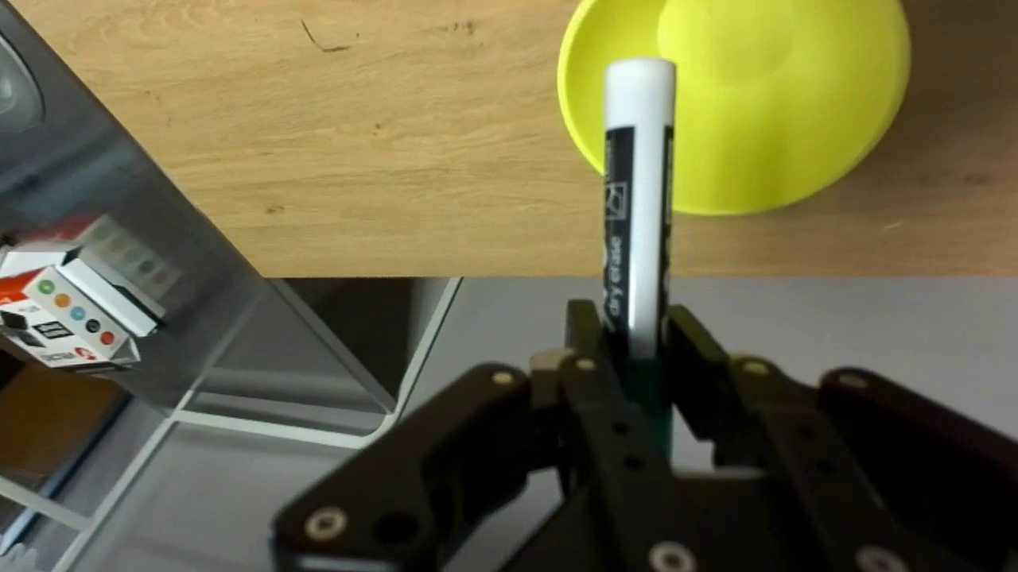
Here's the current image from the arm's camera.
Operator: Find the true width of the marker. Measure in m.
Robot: 0.016
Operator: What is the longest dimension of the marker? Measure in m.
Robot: 0.084
